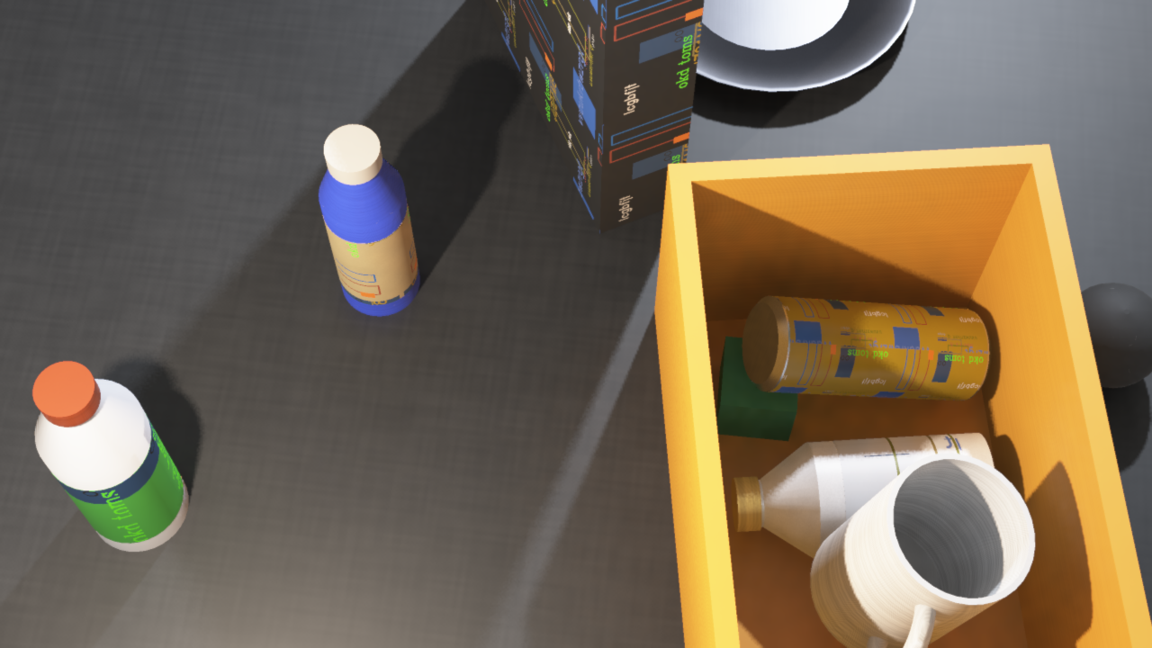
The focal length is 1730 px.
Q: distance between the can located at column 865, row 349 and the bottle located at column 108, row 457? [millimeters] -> ~405mm
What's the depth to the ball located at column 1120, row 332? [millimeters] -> ~979mm
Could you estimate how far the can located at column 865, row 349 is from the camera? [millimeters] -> ~945mm
